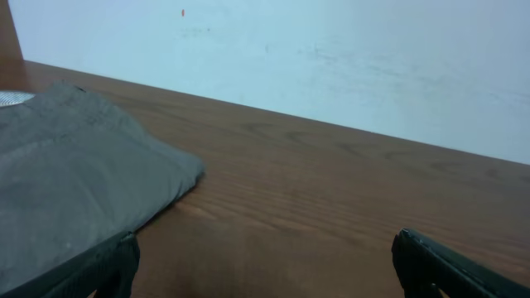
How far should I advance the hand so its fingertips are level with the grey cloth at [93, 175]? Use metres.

0.161

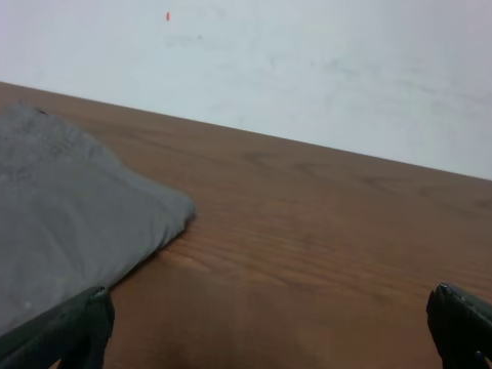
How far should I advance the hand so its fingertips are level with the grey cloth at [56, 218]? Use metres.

0.159

